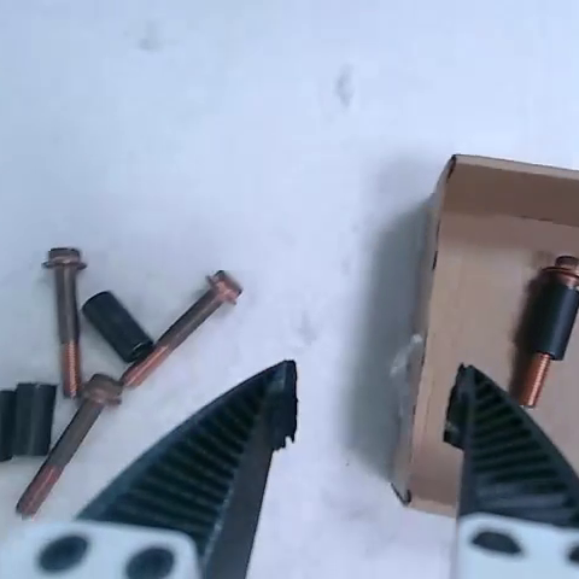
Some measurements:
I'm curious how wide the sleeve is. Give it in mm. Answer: Approximately 16 millimeters.
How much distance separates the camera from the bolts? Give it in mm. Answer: Approximately 263 millimeters.
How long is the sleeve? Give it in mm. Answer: My estimate is 36 millimeters.
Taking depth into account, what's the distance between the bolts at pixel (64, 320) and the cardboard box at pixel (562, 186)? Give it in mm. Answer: Just about 237 millimeters.
